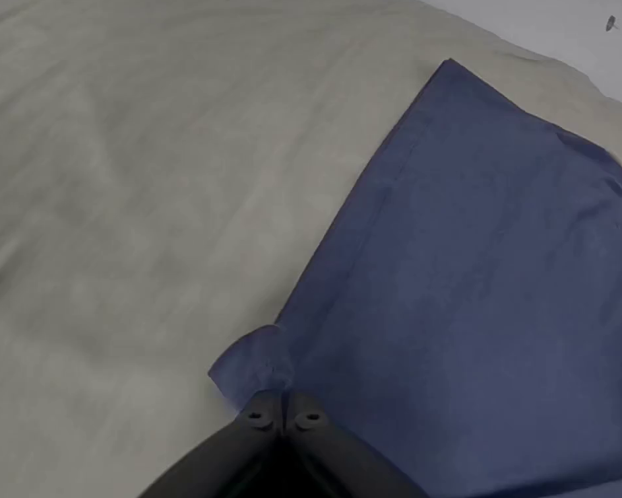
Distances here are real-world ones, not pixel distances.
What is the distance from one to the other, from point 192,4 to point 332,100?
10.42 inches

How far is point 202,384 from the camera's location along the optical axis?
0.157 m

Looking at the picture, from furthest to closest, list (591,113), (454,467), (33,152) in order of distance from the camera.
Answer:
1. (591,113)
2. (33,152)
3. (454,467)

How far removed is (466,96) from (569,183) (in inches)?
5.39

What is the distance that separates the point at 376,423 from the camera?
0.504ft

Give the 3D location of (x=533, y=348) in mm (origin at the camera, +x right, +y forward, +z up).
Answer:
(134, 197, -60)

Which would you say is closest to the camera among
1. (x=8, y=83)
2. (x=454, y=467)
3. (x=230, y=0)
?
(x=454, y=467)

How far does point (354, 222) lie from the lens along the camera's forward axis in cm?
21.8

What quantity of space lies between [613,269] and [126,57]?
473 mm

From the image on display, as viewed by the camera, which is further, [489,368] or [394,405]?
[489,368]

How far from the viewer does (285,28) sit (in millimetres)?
395

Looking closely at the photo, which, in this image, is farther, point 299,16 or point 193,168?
point 299,16

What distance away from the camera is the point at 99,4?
36.6 cm

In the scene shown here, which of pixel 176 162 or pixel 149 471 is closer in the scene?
pixel 149 471

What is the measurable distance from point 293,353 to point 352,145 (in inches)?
6.89

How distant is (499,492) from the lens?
0.480ft

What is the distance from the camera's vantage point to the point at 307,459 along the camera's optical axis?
0.225ft

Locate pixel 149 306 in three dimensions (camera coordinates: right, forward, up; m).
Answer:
(-0.079, 0.171, -0.029)

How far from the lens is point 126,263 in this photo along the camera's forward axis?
181 mm

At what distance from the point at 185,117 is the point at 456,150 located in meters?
0.212

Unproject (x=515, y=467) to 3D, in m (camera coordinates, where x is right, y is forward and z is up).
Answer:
(0.108, 0.157, -0.114)

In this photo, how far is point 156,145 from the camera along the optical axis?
23.4cm

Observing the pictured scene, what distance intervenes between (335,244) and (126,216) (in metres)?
0.121
